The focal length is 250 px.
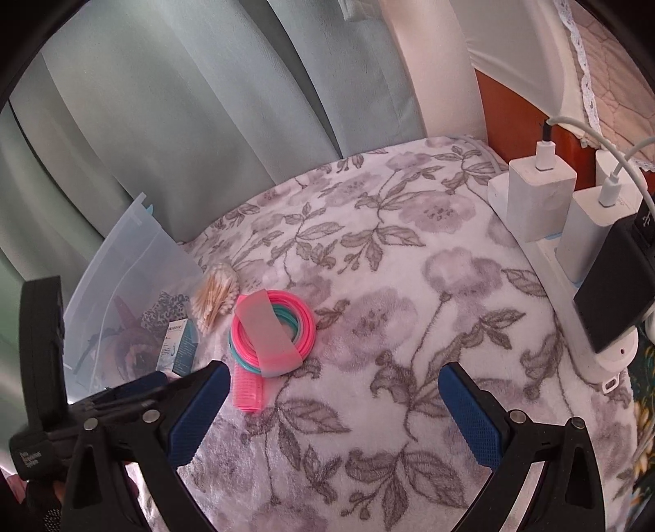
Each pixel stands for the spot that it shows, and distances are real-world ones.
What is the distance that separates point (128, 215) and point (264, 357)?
256mm

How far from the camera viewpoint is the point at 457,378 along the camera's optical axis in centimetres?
8.8

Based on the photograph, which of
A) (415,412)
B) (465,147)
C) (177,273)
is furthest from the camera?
(177,273)

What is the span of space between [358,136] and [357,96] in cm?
6.4

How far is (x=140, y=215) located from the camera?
25.1cm

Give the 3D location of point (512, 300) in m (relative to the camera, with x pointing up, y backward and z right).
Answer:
(-0.008, -0.142, 0.126)

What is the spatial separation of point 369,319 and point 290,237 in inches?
6.39

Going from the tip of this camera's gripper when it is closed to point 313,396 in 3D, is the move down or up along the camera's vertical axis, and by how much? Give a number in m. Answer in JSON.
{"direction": "down", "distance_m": 0.042}

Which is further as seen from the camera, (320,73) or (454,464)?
(320,73)

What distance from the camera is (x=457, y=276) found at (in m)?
0.173

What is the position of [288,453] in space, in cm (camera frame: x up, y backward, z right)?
(-11.9, -15.2, -3.1)

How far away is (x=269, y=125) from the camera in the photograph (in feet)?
0.913

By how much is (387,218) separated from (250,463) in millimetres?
257

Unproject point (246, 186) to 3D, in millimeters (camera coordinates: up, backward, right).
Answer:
(172, -385, -144)

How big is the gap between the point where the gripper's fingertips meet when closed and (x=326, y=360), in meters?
0.059

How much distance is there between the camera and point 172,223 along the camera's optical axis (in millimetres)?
432

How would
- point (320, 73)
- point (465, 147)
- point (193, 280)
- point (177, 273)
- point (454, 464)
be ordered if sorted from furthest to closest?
point (193, 280), point (177, 273), point (465, 147), point (320, 73), point (454, 464)

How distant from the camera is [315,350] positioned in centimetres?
19.5

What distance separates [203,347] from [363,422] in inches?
8.21

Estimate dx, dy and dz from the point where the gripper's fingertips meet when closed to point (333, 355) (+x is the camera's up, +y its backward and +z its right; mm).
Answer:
(-14, -56, 0)

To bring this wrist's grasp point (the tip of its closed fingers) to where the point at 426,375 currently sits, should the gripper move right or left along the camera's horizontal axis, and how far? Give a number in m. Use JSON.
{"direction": "right", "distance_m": 0.059}

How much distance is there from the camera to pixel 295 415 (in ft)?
0.551

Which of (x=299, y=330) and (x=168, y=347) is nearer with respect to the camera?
(x=299, y=330)

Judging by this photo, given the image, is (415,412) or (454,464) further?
(415,412)

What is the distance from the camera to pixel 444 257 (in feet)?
0.617

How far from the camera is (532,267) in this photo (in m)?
0.143

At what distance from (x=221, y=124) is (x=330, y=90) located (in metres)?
0.162
